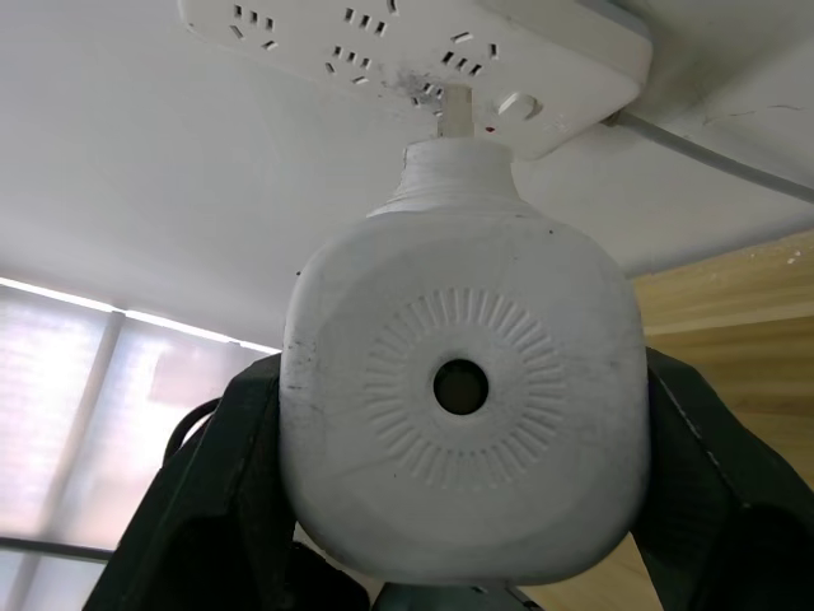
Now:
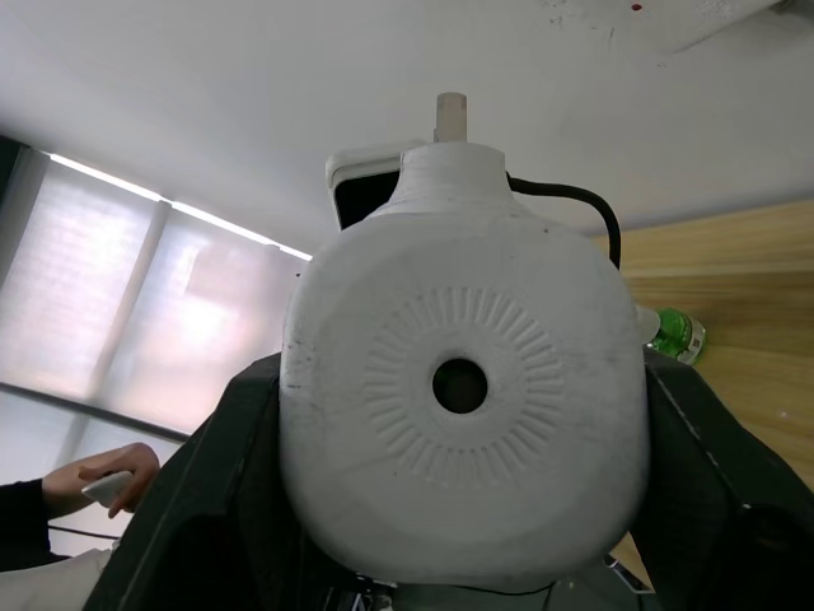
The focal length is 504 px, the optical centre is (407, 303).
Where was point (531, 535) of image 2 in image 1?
on the gripper
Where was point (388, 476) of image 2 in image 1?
moved
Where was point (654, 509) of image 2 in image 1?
on the gripper
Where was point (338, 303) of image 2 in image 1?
moved
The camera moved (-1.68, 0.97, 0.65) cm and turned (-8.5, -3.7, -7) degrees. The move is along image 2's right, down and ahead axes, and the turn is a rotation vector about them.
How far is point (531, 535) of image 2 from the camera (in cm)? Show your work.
Same point in image 1: it moves with the camera, so can't triangulate
Estimated depth ≈ 6.9 cm
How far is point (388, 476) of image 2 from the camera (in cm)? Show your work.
Same point in image 1: it moved, so can't triangulate
Estimated depth ≈ 7.1 cm
